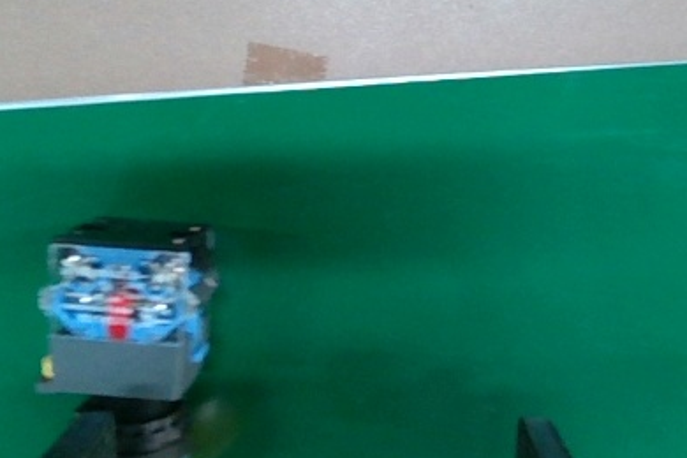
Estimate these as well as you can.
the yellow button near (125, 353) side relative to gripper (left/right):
left
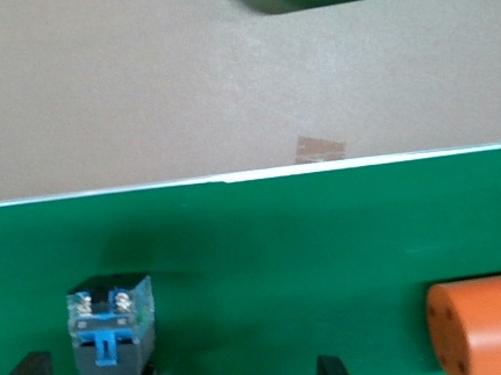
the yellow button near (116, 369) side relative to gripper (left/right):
left
